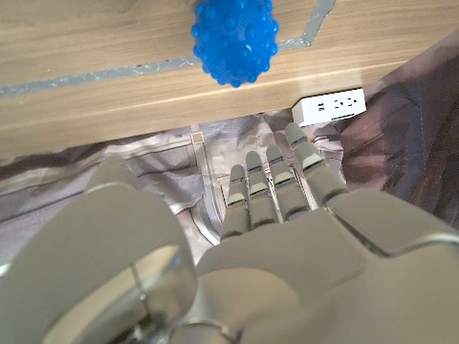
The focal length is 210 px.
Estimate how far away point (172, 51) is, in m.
0.209
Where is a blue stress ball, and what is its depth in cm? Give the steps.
Pixel: (233, 32)
Edges: (195, 43), (275, 43)
Apparent size = 275 − 195 = 80 px
Actual size ≈ 5.4 cm
Distance = focal length × actual size ÷ apparent size = 210 × 5.4 ÷ 80 = 14.2 cm
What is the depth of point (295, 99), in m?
0.460
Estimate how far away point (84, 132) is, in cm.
39.6
